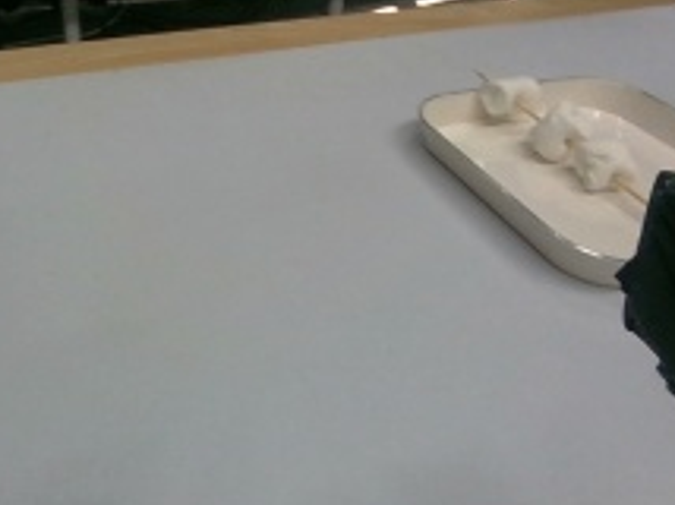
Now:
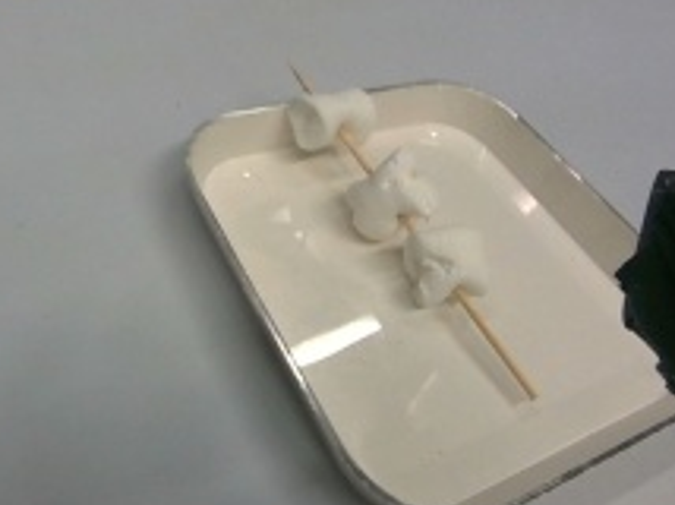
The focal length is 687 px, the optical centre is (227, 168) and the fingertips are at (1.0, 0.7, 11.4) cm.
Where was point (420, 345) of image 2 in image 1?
[594, 211]
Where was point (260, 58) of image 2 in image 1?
[448, 79]
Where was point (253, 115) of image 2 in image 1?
[457, 95]
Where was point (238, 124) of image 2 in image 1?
[448, 100]
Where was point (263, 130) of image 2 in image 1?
[464, 107]
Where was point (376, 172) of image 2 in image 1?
[546, 116]
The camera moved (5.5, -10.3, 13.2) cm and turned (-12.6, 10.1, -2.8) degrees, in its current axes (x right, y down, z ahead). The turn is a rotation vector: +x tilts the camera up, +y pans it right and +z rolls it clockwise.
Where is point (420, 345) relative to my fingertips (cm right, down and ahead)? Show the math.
In image 1: (594, 211)
Lens distortion: small
With the camera's turn undone = (594, 211) rotated by (12.6, -10.1, 2.8) degrees = (453, 75)
Parallax in y = 75 − 345 = -270 px
Pixels from centre = 75 − 168 = -93 px
Depth = (focal length × move down − pixels from centre × move ahead) ÷ parallax = (687 × (-10.3) − (-93) × 13.2) ÷ (-270) = (-7076.1 − (-1227.6)) ÷ (-270) = -5848.5 ÷ (-270) = 21.7 cm
Right of the camera = (x − centre x) × depth ÷ focal length = (420 − 227) × 21.7 ÷ 687 = 6.1 cm
Down from the camera = (y − centre y) × depth ÷ focal length = (345 − 168) × 21.7 ÷ 687 = 5.6 cm
Offset = (right, down, depth) − fingertips = (6.1, 5.6, 21.7) − (1.0, 0.7, 11.4) = (5.1, 4.9, 10.3) cm
Is that point where the fingertips would close? no
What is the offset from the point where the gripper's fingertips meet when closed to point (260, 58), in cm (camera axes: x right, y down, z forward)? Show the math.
In image 1: (448, 79)
Lens distortion: small
With the camera's turn undone = (448, 79) rotated by (12.6, -10.1, 2.8) degrees = (336, -67)
Parallax in y = -67 − 58 = -125 px
Pixels from centre = -67 − 168 = -235 px
Depth = (focal length × move down − pixels from centre × move ahead) ÷ parallax = (687 × (-10.3) − (-235) × 13.2) ÷ (-125) = (-7076.1 − (-3102)) ÷ (-125) = -3974.1 ÷ (-125) = 31.8 cm
Right of the camera = (x − centre x) × depth ÷ focal length = (260 − 227) × 31.8 ÷ 687 = 1.5 cm
Down from the camera = (y − centre y) × depth ÷ focal length = (58 − 168) × 31.8 ÷ 687 = -5.1 cm
Offset = (right, down, depth) − fingertips = (1.5, -5.1, 31.8) − (1.0, 0.7, 11.4) = (0.5, -5.8, 20.4) cm
Is that point where the fingertips would close? no
